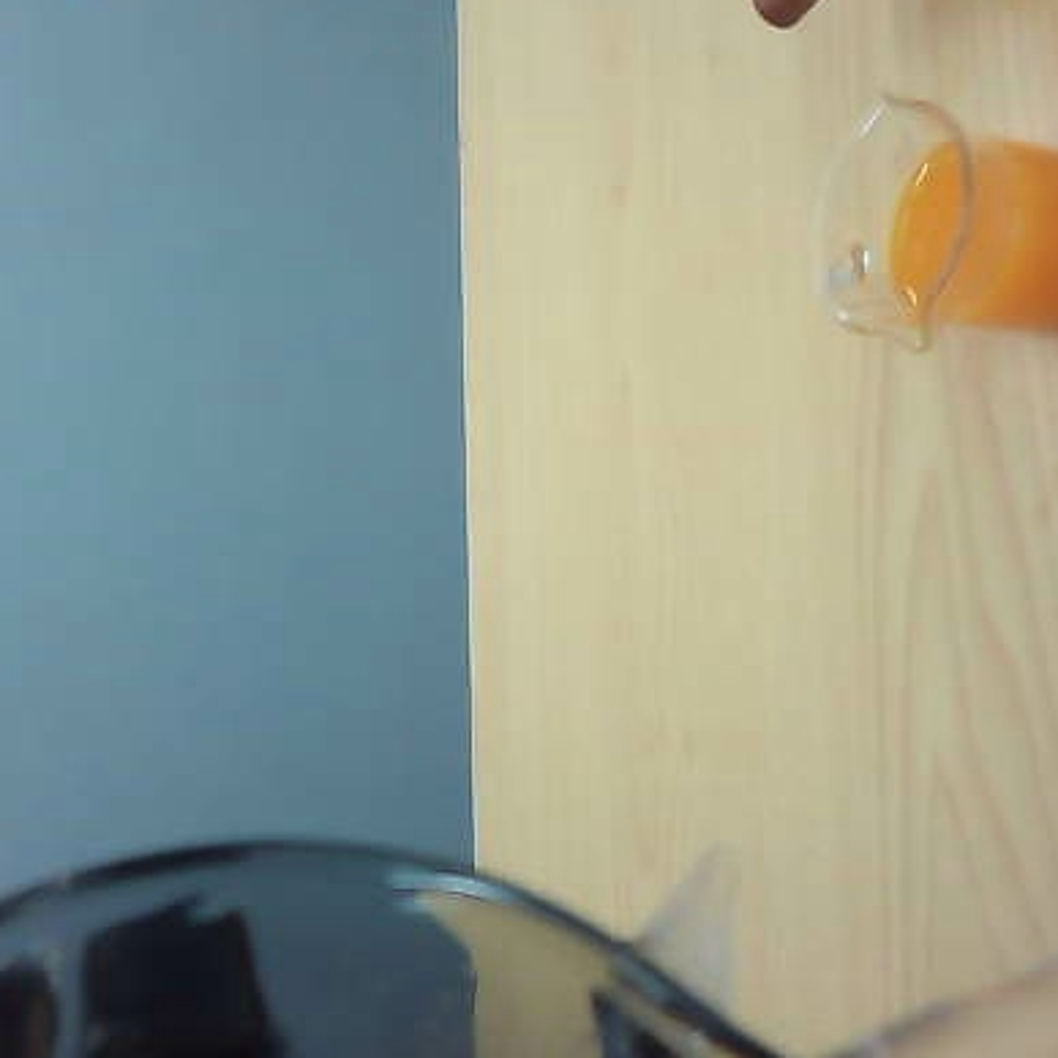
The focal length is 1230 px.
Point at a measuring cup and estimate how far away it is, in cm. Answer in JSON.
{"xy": [944, 224], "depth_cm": 33.1}
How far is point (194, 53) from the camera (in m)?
1.590
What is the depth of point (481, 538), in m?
0.709
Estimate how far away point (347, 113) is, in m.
1.688
